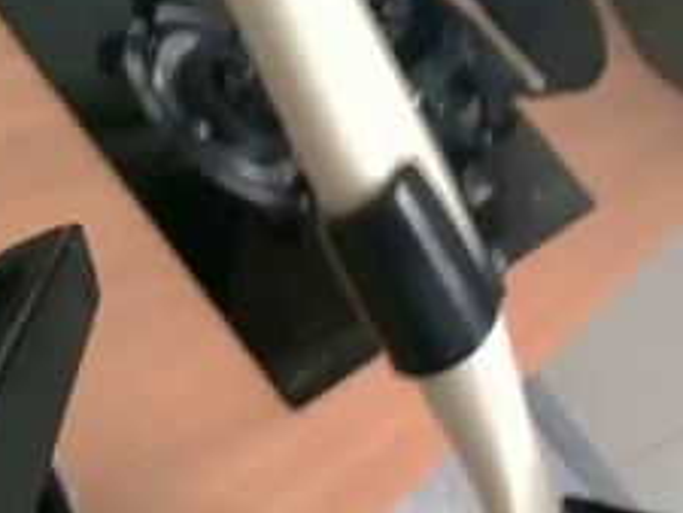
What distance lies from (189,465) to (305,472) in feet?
0.299

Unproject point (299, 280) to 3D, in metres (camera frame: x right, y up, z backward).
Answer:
(-0.030, -0.018, -0.710)

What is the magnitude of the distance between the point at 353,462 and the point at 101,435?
193 millimetres

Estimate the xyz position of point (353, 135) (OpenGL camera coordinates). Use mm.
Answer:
(2, 15, -123)

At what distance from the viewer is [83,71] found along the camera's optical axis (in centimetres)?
70.9

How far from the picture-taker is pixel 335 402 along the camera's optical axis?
682mm

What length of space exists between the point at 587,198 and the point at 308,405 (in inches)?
25.46

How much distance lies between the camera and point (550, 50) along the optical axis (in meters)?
1.089

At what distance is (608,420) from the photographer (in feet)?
6.998

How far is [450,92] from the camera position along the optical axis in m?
0.896

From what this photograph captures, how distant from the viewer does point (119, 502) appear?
0.518m

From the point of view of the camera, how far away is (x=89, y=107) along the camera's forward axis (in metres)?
0.685

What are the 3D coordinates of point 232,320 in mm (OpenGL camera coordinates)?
(-71, -42, -653)

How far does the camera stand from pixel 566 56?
3.579 ft

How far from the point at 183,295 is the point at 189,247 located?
1.50 inches

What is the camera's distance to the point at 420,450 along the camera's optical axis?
0.713 meters

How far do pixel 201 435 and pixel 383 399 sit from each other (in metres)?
0.167
